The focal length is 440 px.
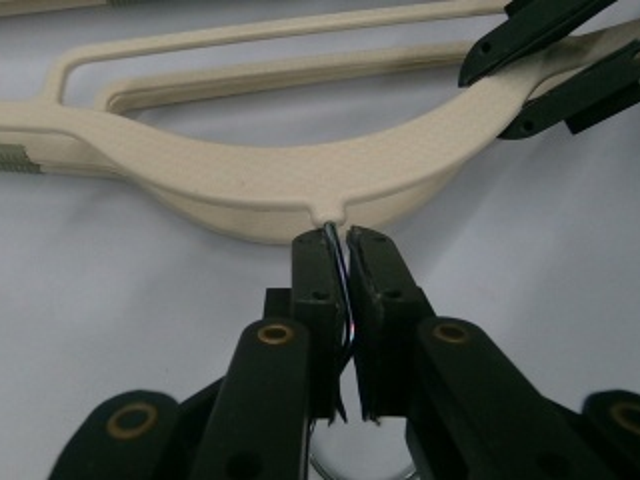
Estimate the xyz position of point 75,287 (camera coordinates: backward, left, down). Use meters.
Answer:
(-0.148, 0.086, 0.017)

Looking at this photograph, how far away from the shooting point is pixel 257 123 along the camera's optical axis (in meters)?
0.168

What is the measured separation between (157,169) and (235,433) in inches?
2.35

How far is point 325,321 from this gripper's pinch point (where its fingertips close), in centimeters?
4.1

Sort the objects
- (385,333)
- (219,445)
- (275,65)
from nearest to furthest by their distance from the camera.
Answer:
(219,445), (385,333), (275,65)

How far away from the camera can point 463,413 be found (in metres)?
0.055

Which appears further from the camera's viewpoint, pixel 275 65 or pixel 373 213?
pixel 275 65

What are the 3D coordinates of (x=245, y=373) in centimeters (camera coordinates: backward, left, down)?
(-6.0, 1.1, 1.9)

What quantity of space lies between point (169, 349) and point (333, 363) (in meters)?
0.087

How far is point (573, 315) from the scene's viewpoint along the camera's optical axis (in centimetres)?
15.2

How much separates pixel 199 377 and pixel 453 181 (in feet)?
0.373

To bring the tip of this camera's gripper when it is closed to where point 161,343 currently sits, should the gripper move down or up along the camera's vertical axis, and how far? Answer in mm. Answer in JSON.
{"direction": "down", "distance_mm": 27}

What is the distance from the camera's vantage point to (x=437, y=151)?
0.093 meters

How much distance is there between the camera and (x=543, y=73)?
0.104 m

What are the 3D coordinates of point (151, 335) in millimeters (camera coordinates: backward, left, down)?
(-144, 58, 32)

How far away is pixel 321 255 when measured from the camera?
0.086 metres

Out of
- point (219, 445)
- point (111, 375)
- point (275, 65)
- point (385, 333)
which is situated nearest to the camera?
point (219, 445)

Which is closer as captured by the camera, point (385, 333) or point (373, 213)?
point (385, 333)

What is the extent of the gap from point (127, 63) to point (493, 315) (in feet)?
0.561

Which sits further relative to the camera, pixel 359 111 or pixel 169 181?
pixel 359 111

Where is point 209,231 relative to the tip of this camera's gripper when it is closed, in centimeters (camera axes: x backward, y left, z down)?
(-4.1, 4.3, -1.1)

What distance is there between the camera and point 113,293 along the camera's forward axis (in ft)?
0.484

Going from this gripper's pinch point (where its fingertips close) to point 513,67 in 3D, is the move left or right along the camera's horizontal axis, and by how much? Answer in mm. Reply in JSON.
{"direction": "right", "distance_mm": 42}

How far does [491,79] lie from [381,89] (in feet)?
0.252

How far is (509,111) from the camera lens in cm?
9.8

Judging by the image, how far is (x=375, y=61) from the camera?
0.557 feet

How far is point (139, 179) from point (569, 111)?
100mm
